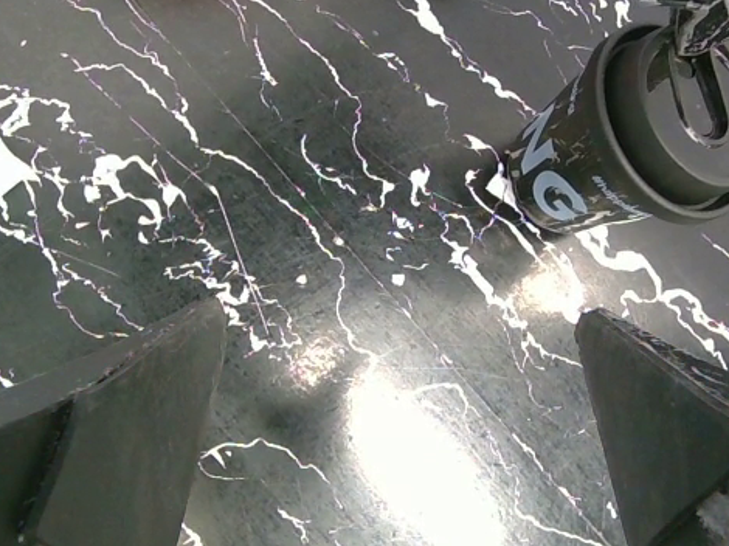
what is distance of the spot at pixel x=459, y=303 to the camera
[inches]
About 12.4 in
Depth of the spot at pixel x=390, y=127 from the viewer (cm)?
About 32.4 cm
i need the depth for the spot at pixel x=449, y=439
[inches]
About 11.9 in
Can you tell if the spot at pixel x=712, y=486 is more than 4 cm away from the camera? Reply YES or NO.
YES
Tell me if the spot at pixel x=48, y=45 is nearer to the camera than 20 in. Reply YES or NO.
YES
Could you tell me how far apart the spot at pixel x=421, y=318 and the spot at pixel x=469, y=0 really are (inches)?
About 7.6 in
